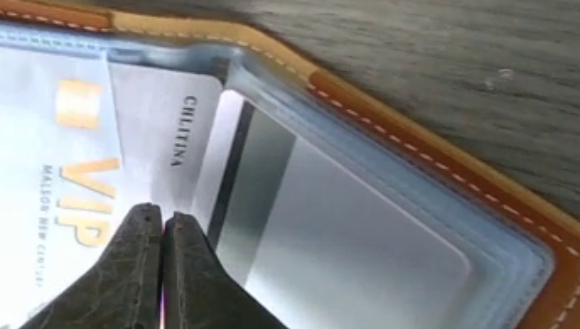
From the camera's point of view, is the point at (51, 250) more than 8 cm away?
Yes

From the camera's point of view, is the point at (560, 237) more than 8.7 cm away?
Yes

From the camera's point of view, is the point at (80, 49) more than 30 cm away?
No

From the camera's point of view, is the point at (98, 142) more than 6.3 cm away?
Yes

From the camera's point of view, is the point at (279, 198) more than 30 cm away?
No

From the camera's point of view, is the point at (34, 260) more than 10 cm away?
Yes

